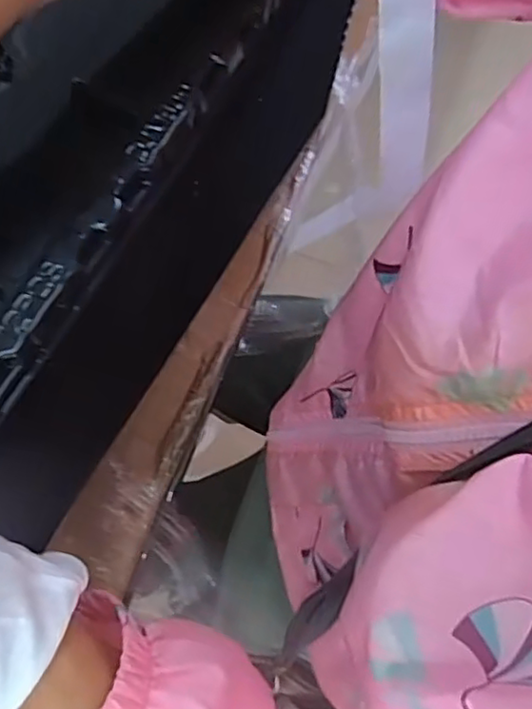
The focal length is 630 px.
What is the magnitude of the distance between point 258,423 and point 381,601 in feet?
1.529

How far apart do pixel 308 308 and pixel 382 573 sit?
1.427ft

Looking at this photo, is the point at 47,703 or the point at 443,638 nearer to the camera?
the point at 47,703

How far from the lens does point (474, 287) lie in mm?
252

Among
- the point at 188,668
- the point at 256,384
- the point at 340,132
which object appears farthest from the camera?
the point at 256,384

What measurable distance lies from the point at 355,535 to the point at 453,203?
0.216 m

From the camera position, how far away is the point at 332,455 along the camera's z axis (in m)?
0.421

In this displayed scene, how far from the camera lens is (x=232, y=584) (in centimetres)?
51.5

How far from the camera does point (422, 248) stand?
262 mm

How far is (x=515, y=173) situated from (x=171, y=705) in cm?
21.1

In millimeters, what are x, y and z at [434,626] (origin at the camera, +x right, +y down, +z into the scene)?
(57, 97, 224)

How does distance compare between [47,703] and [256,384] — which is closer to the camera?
[47,703]

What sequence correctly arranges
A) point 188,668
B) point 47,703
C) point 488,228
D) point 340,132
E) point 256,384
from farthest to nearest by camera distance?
point 256,384
point 340,132
point 488,228
point 188,668
point 47,703

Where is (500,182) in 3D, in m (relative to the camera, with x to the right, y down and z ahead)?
(0.078, -0.058, 0.233)

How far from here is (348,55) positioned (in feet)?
1.485

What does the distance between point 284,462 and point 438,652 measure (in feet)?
0.824

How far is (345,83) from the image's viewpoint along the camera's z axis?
1.545ft

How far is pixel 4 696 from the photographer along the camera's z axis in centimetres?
16.8

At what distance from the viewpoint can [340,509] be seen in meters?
0.408

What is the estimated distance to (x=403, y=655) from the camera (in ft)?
0.735

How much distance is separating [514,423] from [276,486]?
9.80 inches

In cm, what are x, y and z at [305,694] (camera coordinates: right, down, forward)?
(3.0, 29.0, 52.2)
